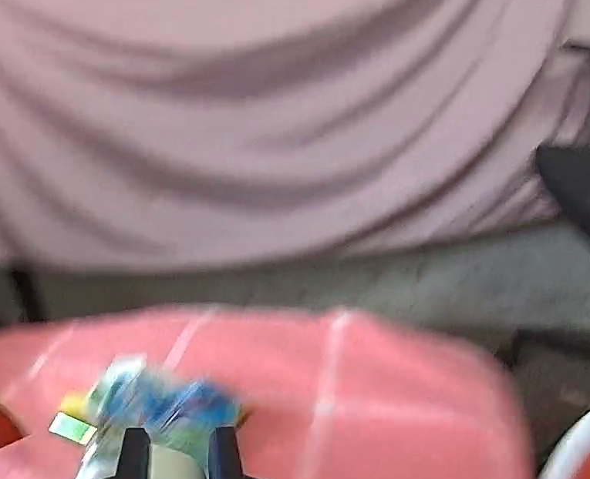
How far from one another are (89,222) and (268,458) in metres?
0.991

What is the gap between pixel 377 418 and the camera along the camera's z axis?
242 mm

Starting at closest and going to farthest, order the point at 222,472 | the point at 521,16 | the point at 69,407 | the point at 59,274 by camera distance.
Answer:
the point at 222,472, the point at 69,407, the point at 521,16, the point at 59,274

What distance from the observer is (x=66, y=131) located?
99.4 cm

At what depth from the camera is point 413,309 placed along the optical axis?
1171mm

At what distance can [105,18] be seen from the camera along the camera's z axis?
0.908 m

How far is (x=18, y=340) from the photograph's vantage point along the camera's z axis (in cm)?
33.4

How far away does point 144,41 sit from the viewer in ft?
3.029

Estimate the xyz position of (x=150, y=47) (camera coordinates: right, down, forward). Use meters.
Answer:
(-0.282, -0.423, 0.926)

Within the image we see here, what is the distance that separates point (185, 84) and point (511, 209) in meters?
0.739

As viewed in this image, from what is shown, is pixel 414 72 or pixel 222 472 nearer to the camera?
pixel 222 472

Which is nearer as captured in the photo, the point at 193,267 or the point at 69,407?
the point at 69,407

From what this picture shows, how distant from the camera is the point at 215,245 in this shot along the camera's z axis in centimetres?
106.8

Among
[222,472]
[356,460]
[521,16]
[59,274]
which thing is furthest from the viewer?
[59,274]

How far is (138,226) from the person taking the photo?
1.066 m

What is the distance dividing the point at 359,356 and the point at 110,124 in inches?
34.86

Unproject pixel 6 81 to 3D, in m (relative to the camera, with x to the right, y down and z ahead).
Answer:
(-0.653, -0.416, 0.944)

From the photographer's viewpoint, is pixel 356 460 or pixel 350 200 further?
pixel 350 200

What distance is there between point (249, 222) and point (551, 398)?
0.776 m

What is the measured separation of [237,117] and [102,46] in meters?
0.339

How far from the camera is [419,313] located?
117.2 centimetres

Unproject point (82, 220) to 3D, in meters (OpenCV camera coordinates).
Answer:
(-0.507, -0.057, 1.064)

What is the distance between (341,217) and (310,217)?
6.7 centimetres
